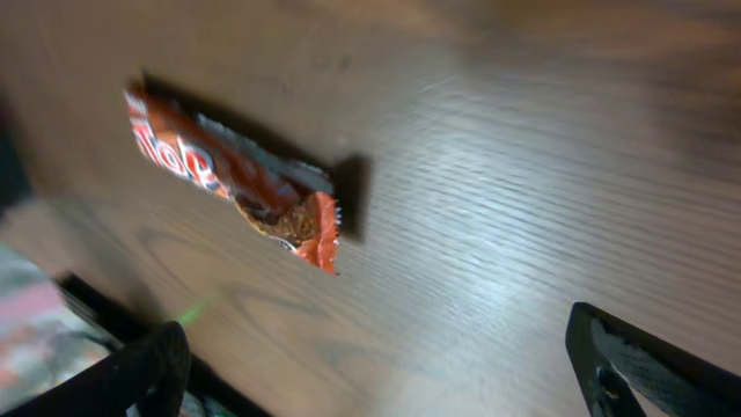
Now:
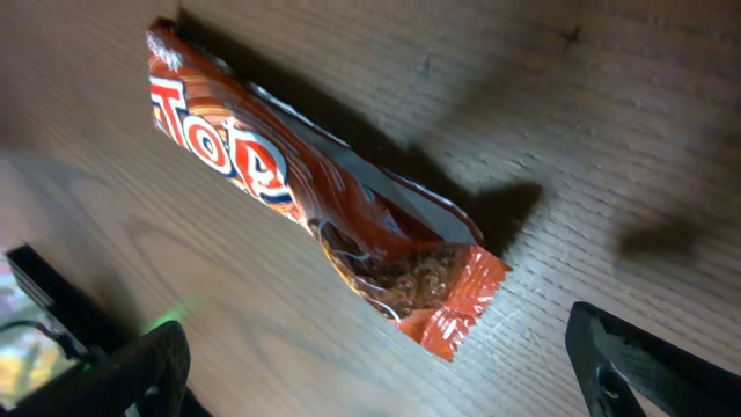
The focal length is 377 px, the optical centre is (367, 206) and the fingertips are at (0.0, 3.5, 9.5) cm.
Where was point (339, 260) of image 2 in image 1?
[246, 214]
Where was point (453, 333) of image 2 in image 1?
[330, 252]
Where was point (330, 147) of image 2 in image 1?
[249, 148]
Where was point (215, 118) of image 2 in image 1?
[171, 140]
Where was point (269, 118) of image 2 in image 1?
[203, 135]
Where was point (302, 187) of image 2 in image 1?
[223, 174]
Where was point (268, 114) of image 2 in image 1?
[202, 132]
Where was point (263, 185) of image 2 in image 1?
[206, 179]
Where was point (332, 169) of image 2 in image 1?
[247, 161]
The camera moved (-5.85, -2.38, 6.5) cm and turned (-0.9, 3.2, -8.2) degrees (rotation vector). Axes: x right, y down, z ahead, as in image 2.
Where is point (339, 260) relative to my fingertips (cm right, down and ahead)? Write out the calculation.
Same point in image 1: (246, 214)
Lens distortion: small
With the camera's turn undone = (246, 214) rotated by (0.9, -3.2, 8.2) degrees = (223, 189)
Parallax in x = 223 - 339 = -116 px
Pixels from centre = 223 - 367 = -144 px
Depth = (focal length · move right - pixels from centre · move ahead) / parallax = (377 · (-5.85) - (-144) · 6.5) / (-116) = (-2205.45 - (-936)) / (-116) = -1269.45 / (-116) = 10.9 cm
Right of the camera = (x - centre x) · depth / focal length = (339 - 367) · 10.9 / 377 = -0.8 cm
Down from the camera = (y - centre y) · depth / focal length = (260 - 206) · 10.9 / 377 = 1.6 cm
Offset = (right, down, depth) - fingertips = (-0.8, 1.6, 10.9) - (0.0, 3.5, 9.5) = (-0.8, -1.9, 1.4) cm
Between the fingers? no
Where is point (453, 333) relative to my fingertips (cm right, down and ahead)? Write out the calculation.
Same point in image 1: (330, 252)
Lens distortion: small
With the camera's turn undone = (330, 252) rotated by (0.9, -3.2, 8.2) degrees = (303, 239)
Parallax in x = 303 - 453 = -150 px
Pixels from centre = 303 - 367 = -64 px
Depth = (focal length · move right - pixels from centre · move ahead) / parallax = (377 · (-5.85) - (-64) · 6.5) / (-150) = (-2205.45 - (-416)) / (-150) = -1789.45 / (-150) = 11.9 cm
Right of the camera = (x - centre x) · depth / focal length = (453 - 367) · 11.9 / 377 = 2.7 cm
Down from the camera = (y - centre y) · depth / focal length = (333 - 206) · 11.9 / 377 = 4.0 cm
Offset = (right, down, depth) - fingertips = (2.7, 4.0, 11.9) - (0.0, 3.5, 9.5) = (2.7, 0.5, 2.4) cm
Between the fingers? no
